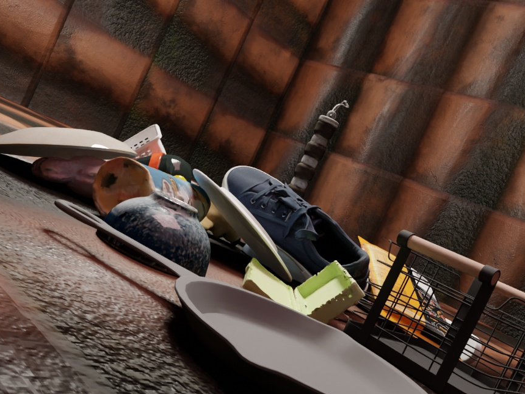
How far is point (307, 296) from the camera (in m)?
0.59
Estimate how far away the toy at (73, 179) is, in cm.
70.0
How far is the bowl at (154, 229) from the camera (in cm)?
54.9
